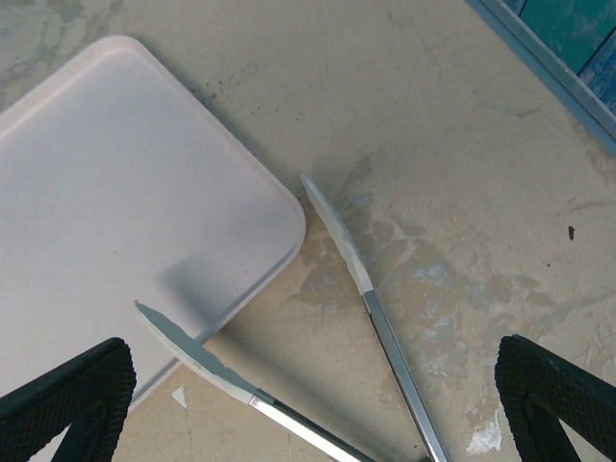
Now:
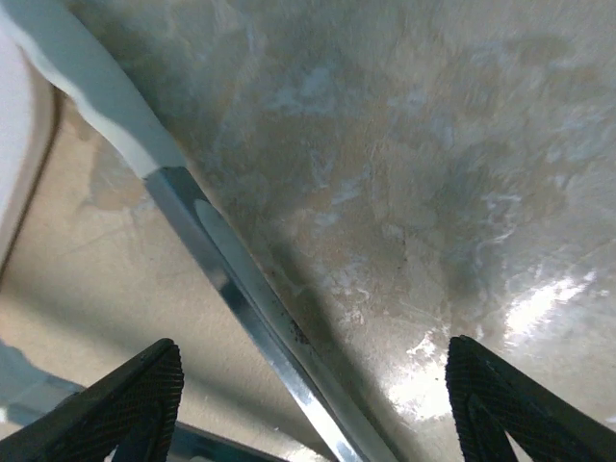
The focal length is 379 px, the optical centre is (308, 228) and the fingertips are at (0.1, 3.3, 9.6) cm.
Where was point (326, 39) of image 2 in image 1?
[442, 255]
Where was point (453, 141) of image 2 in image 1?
[492, 310]
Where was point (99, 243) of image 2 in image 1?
[295, 320]
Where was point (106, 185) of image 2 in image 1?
[311, 290]
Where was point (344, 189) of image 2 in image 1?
[441, 320]
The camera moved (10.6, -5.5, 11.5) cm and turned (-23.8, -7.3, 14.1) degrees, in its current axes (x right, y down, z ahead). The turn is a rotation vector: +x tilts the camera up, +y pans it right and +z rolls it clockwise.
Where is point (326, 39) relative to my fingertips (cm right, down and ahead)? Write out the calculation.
Same point in image 1: (442, 255)
Lens distortion: small
With the camera's turn undone = (442, 255) rotated by (23.8, 7.3, -14.1) degrees = (495, 44)
Parallax in x = 495 - 326 = 169 px
Pixels from centre = 495 - 308 = 187 px
Depth = (focal length * move right - pixels from centre * move ahead) / parallax = (379 * 10.6 - 187 * 11.5) / 169 = (4017.4 - 2150.5) / 169 = 1866.9 / 169 = 11.0 cm
Right of the camera = (x - centre x) * depth / focal length = (326 - 308) * 11.0 / 379 = 0.5 cm
Down from the camera = (y - centre y) * depth / focal length = (39 - 228) * 11.0 / 379 = -5.5 cm
Offset = (right, down, depth) - fingertips = (0.5, -5.5, 11.0) - (0.1, 3.3, 9.6) = (0.4, -8.8, 1.4) cm
If I closed now, would that point be between the fingertips? no
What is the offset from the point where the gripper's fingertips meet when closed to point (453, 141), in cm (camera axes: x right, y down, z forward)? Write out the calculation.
Same point in image 1: (492, 310)
Lens distortion: small
With the camera's turn undone = (492, 310) rotated by (23.8, 7.3, -14.1) degrees = (557, 93)
Parallax in x = 557 - 453 = 104 px
Pixels from centre = 557 - 308 = 249 px
Depth = (focal length * move right - pixels from centre * move ahead) / parallax = (379 * 10.6 - 249 * 11.5) / 104 = (4017.4 - 2863.5) / 104 = 1153.9 / 104 = 11.1 cm
Right of the camera = (x - centre x) * depth / focal length = (453 - 308) * 11.1 / 379 = 4.2 cm
Down from the camera = (y - centre y) * depth / focal length = (141 - 228) * 11.1 / 379 = -2.5 cm
Offset = (right, down, depth) - fingertips = (4.2, -2.5, 11.1) - (0.1, 3.3, 9.6) = (4.1, -5.8, 1.5) cm
If I closed now, would that point be between the fingertips? no
